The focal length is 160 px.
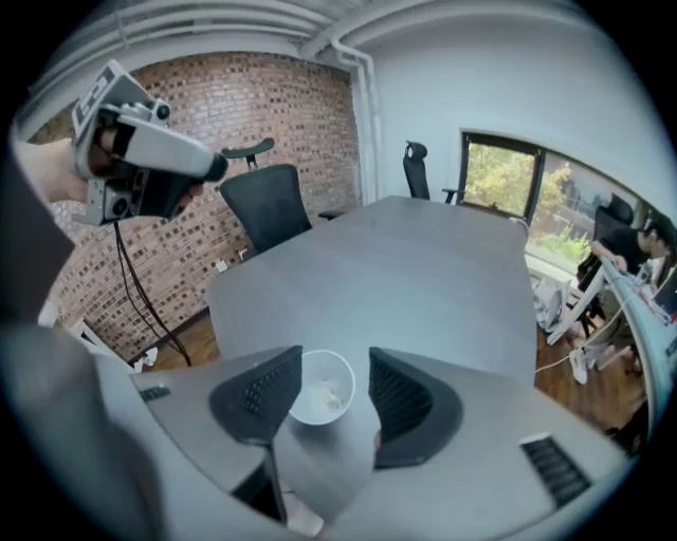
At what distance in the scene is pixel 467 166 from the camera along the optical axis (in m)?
1.38

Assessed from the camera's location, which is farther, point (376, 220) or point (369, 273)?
point (376, 220)

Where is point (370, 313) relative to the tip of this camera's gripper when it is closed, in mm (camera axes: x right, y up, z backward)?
(70, -38, -195)

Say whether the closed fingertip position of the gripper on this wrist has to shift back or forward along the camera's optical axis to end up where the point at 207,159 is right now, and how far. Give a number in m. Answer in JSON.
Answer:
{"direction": "back", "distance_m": 0.018}

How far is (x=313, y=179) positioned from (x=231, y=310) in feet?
5.92

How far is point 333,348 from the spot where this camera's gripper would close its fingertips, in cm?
16.9

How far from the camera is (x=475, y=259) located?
1.244 feet

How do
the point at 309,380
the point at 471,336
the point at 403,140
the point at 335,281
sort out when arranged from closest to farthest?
the point at 309,380, the point at 471,336, the point at 335,281, the point at 403,140

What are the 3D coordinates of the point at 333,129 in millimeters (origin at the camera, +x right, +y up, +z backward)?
(-59, 1720, -1616)

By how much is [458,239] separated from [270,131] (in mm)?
1770

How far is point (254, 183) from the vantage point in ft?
2.82

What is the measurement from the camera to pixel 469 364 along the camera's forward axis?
0.605 ft

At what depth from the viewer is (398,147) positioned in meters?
1.62

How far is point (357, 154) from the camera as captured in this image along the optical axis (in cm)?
200.4

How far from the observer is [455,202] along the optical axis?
1.69 m

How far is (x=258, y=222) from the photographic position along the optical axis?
0.92m

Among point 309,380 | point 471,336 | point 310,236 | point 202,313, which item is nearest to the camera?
point 309,380

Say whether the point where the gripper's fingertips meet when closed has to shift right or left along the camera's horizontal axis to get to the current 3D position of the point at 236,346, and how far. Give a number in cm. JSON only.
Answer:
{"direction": "left", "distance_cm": 19.7}

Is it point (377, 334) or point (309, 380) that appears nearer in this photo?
point (309, 380)

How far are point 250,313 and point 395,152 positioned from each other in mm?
2247

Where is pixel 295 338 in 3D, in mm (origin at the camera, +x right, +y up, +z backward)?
(-79, -133, -275)

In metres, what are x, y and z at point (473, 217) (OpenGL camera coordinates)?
(0.667, 0.248, -0.629)

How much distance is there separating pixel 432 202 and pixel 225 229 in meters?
1.67

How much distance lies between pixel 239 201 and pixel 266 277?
68.9 centimetres

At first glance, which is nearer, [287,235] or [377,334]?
[377,334]

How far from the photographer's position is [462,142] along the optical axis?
1.24m

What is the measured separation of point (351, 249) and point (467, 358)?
407 mm
